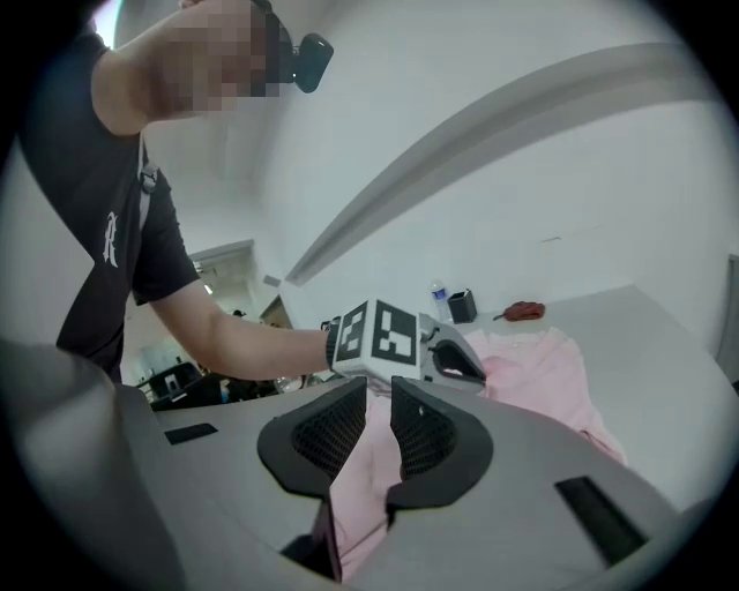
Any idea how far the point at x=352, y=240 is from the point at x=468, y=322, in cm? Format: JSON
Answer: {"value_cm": 84.8}
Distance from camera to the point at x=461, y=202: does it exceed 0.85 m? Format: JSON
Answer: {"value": false}
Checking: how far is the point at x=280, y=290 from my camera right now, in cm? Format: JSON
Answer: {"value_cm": 213.3}
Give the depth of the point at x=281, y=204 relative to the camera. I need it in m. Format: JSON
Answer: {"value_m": 1.417}
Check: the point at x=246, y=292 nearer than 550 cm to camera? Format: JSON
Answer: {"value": true}
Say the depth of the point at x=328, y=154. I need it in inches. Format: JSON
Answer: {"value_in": 31.9}
